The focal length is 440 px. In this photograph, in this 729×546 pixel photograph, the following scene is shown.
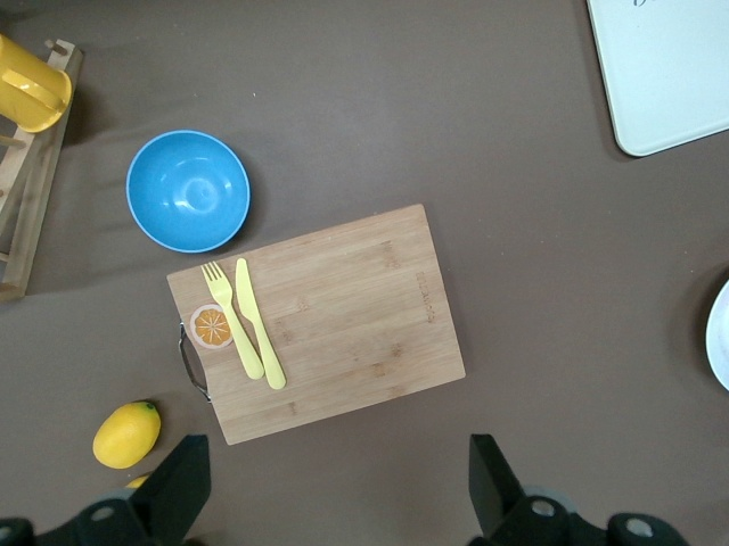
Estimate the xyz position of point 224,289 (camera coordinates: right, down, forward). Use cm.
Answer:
(-17.5, 1.4, 54.1)

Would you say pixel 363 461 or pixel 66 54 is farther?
pixel 363 461

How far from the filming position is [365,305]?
56.1 centimetres

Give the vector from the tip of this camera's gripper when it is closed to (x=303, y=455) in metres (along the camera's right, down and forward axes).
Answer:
(-0.078, 0.180, 0.435)

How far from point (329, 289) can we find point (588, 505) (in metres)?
0.498

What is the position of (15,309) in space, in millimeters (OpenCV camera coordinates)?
(-438, 40, 543)

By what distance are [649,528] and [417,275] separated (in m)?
0.471

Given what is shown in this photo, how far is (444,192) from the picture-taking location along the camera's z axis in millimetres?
560

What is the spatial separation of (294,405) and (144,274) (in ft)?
0.827

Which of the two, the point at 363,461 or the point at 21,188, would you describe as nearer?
the point at 21,188

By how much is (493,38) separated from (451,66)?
0.062 metres

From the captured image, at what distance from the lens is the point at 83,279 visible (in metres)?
0.543

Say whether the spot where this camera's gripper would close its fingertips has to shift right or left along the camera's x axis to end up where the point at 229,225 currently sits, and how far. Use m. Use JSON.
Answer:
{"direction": "left", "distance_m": 0.152}

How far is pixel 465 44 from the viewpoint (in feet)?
1.757

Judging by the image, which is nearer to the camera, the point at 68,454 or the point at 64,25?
the point at 64,25

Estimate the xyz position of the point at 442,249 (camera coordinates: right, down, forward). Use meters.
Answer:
(0.096, -0.036, 0.571)

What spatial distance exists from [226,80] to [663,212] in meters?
0.586

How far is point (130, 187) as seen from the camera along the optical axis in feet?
1.585

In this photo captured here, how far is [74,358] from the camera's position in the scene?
0.557 m

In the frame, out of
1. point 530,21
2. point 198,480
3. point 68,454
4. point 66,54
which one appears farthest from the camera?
point 68,454

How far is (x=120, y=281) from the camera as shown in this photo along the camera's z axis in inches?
21.54

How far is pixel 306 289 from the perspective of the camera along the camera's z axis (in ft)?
1.814

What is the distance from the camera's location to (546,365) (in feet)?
1.985

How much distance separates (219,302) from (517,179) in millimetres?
407

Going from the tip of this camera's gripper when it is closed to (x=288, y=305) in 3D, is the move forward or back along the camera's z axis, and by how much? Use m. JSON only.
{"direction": "forward", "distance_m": 0.390}

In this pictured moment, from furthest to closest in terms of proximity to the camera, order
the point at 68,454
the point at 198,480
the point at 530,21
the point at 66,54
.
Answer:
the point at 68,454 > the point at 530,21 > the point at 66,54 > the point at 198,480

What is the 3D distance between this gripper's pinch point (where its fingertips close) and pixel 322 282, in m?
0.396
